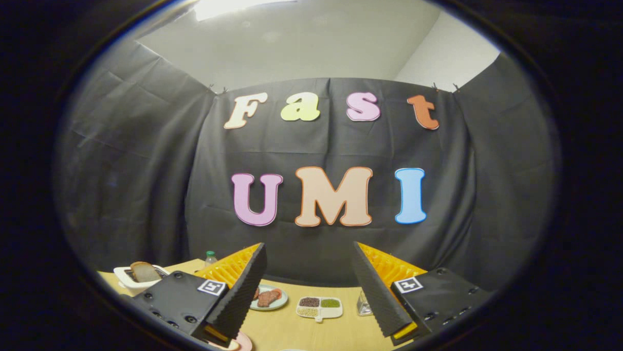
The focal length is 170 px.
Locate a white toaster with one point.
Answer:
(136,285)

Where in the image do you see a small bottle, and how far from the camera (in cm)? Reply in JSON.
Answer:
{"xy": [210, 258], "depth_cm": 46.2}

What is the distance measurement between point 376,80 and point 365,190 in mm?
947

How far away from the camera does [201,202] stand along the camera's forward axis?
2.878 feet

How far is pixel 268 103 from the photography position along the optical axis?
1.015 m

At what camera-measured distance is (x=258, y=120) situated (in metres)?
0.979

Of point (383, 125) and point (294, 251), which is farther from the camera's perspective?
point (383, 125)

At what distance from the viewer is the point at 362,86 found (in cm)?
98.0

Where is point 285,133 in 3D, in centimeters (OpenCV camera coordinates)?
(-14.9, -27.1, 91.4)

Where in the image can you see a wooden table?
(333, 332)

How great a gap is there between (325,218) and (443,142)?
904mm

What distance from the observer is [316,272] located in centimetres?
70.7

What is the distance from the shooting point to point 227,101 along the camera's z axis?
3.624 ft

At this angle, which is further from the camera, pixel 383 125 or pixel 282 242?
pixel 383 125

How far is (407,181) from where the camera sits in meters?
0.760

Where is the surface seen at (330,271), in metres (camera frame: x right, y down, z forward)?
(0.094, 0.540, 0.699)

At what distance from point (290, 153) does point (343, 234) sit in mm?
538

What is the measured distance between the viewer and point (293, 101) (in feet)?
3.246

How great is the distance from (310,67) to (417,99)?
72.93 inches

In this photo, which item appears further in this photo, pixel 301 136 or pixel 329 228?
pixel 301 136
